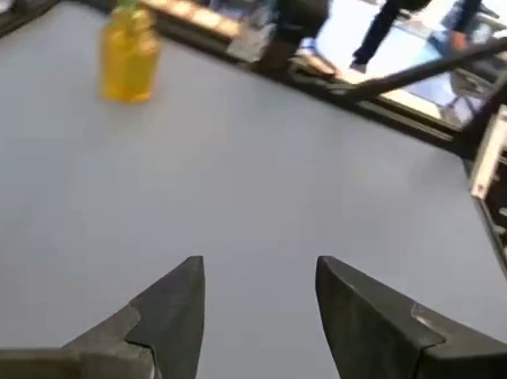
Operator: How far does the TCP still need to travel forward to reach the level of the yellow vase located at (129, 40)? Answer in cm.
Robot: Still 37.5 cm.
Operator: Do you need to move left to be aligned with the yellow vase located at (129, 40)?
Robot: Yes.
Operator: Up-down offset from the TCP line to the yellow vase located at (129, 40), per the wrist camera? Answer in cm.
Robot: That's 9.4 cm up, gripper frame.
